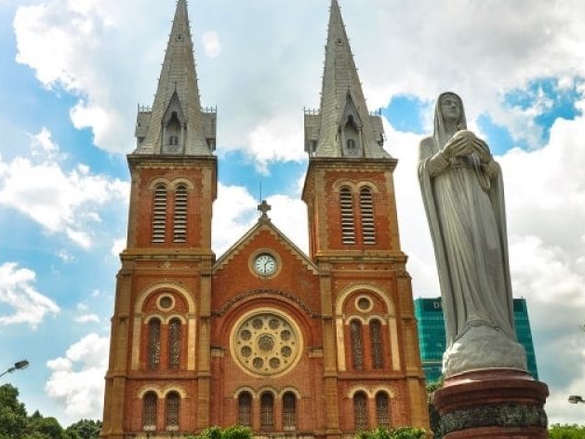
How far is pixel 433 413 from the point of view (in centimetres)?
4744

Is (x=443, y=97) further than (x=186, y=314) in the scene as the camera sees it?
No

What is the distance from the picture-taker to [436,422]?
4783cm

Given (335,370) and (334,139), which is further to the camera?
(334,139)

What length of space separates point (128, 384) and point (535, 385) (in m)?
23.6

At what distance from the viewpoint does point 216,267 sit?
32.7m

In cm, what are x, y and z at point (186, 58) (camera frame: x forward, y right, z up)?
(4004, -590, 898)

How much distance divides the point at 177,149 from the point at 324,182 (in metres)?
7.46

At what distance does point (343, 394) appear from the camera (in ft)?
99.5

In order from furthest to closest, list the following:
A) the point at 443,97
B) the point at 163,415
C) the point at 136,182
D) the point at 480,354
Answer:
1. the point at 136,182
2. the point at 163,415
3. the point at 443,97
4. the point at 480,354

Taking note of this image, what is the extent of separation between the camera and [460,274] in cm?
951

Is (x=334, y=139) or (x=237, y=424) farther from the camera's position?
(x=334, y=139)

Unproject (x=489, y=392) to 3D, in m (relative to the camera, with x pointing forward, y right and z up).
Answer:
(8.33, 2.22, -1.96)

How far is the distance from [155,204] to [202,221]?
96.4 inches

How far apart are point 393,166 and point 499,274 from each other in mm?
26932

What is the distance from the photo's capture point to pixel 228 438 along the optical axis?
2110 cm

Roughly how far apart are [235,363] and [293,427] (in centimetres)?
357

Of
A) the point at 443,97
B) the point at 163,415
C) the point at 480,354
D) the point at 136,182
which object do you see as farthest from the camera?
the point at 136,182

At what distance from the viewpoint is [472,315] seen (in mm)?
9221

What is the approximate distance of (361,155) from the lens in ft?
120

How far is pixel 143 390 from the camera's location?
96.8ft

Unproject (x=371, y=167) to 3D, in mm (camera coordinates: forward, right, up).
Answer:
(36036, 3887, 2549)

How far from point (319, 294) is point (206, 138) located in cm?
1099
